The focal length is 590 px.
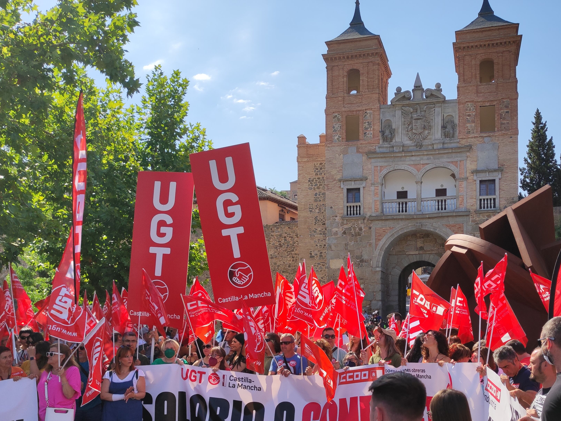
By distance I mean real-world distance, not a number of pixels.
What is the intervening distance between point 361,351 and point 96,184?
10457mm

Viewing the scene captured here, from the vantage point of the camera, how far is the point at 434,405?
276 centimetres

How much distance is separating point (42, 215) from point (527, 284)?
9.13 meters

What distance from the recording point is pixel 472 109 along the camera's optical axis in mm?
28224

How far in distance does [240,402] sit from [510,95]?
25395 mm

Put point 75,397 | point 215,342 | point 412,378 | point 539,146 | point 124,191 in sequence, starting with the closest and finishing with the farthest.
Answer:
1. point 412,378
2. point 75,397
3. point 215,342
4. point 124,191
5. point 539,146

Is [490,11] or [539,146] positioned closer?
[490,11]

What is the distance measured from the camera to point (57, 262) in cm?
1718

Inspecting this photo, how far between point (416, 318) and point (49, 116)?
932 cm

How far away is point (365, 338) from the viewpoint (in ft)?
31.6

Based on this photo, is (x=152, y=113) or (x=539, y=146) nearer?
(x=152, y=113)

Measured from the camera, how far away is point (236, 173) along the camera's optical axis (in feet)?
24.5

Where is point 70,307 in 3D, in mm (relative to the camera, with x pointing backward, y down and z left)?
(-6861, 1104, 2385)

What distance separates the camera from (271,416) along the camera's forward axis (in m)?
6.07

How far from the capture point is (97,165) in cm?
1557

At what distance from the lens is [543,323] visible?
10.7m

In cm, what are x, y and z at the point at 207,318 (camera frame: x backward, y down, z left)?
(-790, 143, 97)

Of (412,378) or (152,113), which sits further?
(152,113)

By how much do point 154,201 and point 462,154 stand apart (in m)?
22.5

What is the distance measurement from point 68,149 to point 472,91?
70.8ft

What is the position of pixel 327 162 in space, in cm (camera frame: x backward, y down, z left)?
(-2980, -244, -241)

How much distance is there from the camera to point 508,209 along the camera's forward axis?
11.5 m

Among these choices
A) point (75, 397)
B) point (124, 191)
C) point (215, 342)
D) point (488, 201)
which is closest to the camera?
point (75, 397)
